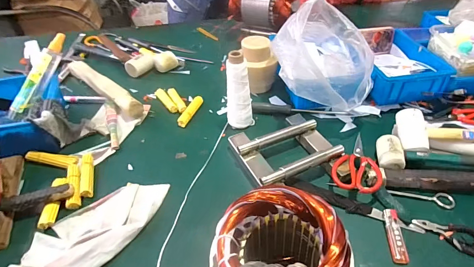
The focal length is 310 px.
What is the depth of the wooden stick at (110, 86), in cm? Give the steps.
Edge pixels: (72, 61), (142, 116)
Physical size parallel to the image plane ~ 22.3 cm
Apparent size = sqrt((142 - 72)**2 + (116 - 61)**2) = 89 px
Depth = focal length * physical size / apparent size = 310 * 22.3 / 89 = 77.7 cm
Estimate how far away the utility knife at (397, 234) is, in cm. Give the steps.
Edge pixels: (388, 209), (402, 264)
Physical size parallel to the image plane ~ 9.1 cm
Apparent size = sqrt((402 - 388)**2 + (264 - 209)**2) = 57 px
Depth = focal length * physical size / apparent size = 310 * 9.1 / 57 = 49.5 cm
